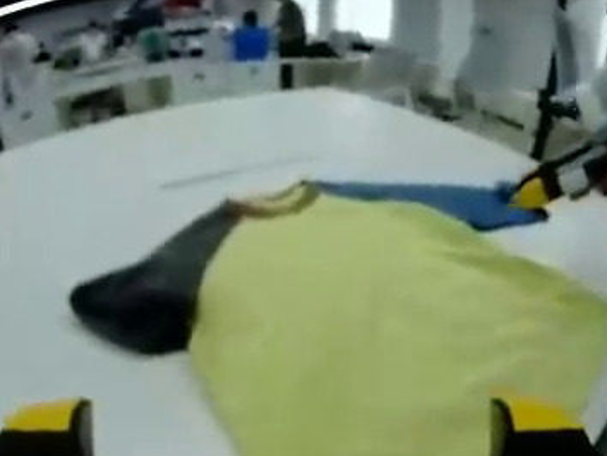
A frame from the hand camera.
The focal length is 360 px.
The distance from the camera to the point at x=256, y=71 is 94.0 inches.
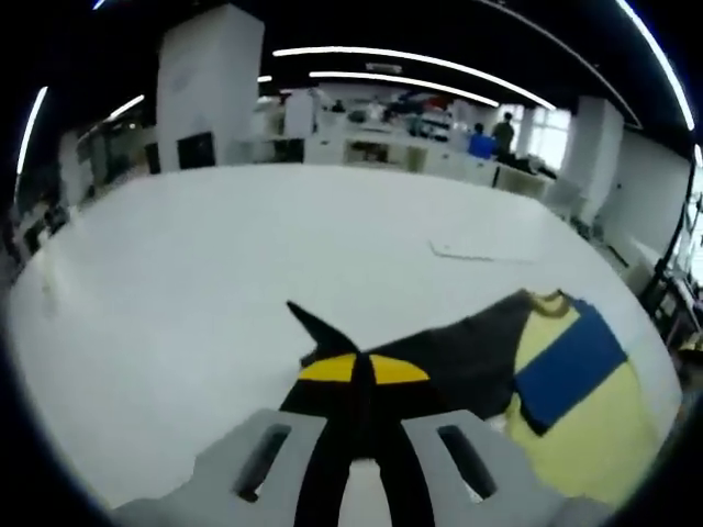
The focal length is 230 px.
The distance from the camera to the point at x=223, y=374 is 7.4 inches.
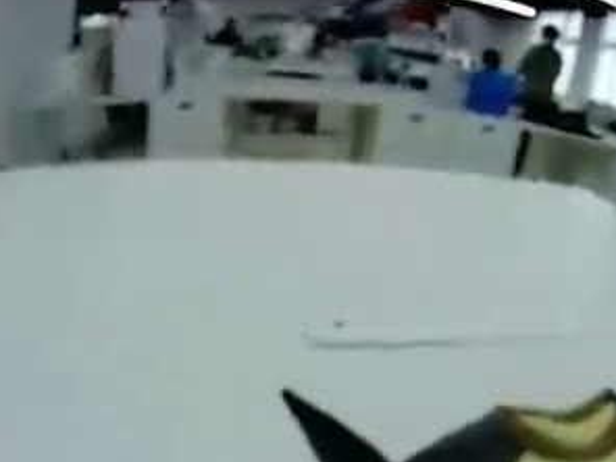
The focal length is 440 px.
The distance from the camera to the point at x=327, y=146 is 169.9 inches.
